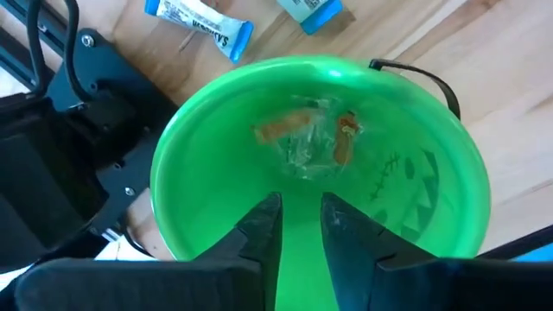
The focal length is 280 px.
The distance between the lens and pixel (157, 237) is 36.4 cm.
A straight line from pixel (266, 52) to pixel (521, 105) would be 21.4 cm long.
The distance separating pixel (373, 295) and pixel (411, 27) is roughly 21.5 cm.
Relative to the camera, pixel (411, 27) sits at a depth of 21.2 cm.
The direct distance between pixel (150, 206) and pixel (61, 55) works out to 17.9 cm.
